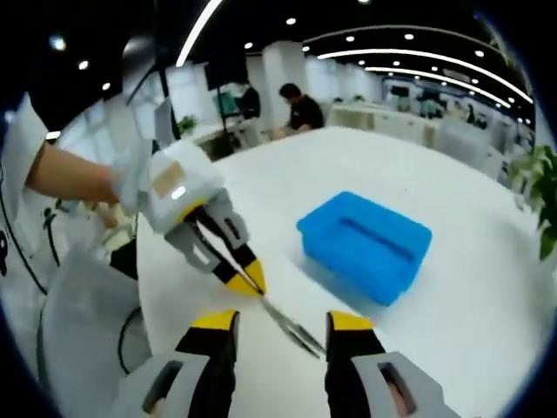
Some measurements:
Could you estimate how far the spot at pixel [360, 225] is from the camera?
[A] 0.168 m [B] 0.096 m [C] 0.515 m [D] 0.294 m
D
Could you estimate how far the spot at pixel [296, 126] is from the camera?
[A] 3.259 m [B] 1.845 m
B
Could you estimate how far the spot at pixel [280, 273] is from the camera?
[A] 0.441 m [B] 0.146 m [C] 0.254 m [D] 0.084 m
C
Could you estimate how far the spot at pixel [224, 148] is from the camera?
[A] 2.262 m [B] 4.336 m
A
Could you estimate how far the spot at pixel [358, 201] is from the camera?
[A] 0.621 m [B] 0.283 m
B
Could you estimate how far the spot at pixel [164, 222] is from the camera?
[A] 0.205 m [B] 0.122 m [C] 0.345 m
B
